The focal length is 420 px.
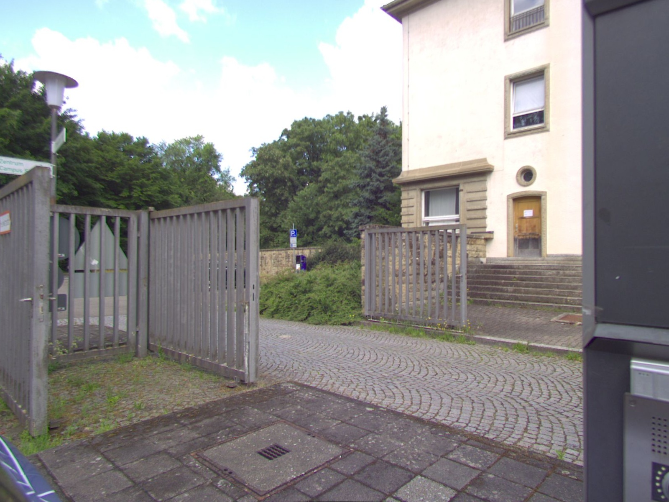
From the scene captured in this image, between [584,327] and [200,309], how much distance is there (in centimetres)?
774

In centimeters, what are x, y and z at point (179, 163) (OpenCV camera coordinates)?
(-2569, -1398, 6947)

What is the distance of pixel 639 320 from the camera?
29.5ft

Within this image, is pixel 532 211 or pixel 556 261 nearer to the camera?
pixel 556 261

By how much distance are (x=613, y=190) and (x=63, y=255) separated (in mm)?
50815

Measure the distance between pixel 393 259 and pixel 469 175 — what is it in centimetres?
677

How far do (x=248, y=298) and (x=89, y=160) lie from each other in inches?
1981

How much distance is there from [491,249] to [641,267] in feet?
16.9

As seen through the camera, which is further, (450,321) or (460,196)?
(460,196)

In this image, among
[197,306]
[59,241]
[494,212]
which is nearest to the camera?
[197,306]

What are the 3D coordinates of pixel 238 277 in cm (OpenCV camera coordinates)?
(-114, 31, 496)

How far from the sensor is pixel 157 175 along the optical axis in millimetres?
55590

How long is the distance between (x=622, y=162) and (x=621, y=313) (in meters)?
5.44

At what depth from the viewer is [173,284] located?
19.7 feet

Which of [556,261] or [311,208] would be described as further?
[311,208]

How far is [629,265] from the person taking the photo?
10.9 metres

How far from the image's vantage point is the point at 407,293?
9.55 metres

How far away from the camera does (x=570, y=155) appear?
13.5 meters

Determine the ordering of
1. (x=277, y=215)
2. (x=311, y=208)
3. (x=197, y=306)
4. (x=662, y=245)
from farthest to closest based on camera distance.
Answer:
(x=277, y=215)
(x=311, y=208)
(x=662, y=245)
(x=197, y=306)

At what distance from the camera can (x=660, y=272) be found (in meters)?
10.2

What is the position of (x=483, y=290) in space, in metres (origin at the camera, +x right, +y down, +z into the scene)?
(4.45, 1.16, 12.39)

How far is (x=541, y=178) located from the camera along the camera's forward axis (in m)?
14.1

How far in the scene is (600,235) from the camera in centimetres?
1290
